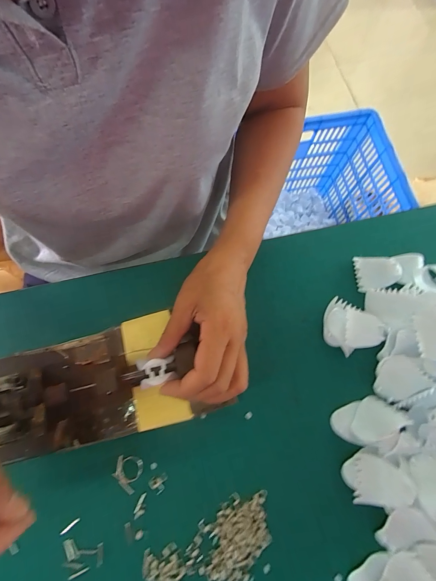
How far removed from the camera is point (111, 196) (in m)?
0.231

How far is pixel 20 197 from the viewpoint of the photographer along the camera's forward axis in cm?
19.6

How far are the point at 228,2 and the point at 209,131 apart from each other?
6.8cm

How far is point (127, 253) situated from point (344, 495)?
1.122 feet

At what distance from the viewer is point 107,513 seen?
0.258 meters

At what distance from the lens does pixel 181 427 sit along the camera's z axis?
28.1 centimetres

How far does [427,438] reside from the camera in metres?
0.272

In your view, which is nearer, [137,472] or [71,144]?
[71,144]

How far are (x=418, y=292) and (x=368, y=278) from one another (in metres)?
0.048

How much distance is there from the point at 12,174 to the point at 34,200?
2.6 centimetres

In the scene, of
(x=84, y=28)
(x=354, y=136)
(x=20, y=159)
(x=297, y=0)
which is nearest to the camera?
(x=84, y=28)

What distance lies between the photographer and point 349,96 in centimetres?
129.5

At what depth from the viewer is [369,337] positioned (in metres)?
0.294

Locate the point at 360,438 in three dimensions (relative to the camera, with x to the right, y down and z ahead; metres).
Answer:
(0.132, 0.137, 0.273)

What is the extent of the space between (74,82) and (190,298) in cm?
17.3

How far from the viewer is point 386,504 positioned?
0.257 metres

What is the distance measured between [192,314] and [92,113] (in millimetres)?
169

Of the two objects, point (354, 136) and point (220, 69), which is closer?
point (220, 69)

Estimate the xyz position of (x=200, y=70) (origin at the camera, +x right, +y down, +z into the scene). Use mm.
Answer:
(-12, -140, 174)

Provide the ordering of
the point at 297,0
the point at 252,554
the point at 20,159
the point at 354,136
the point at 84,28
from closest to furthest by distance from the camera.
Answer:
the point at 84,28, the point at 20,159, the point at 297,0, the point at 252,554, the point at 354,136

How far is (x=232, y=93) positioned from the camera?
20.7 cm

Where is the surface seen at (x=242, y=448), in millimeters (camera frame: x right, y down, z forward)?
(23, 155, 283)
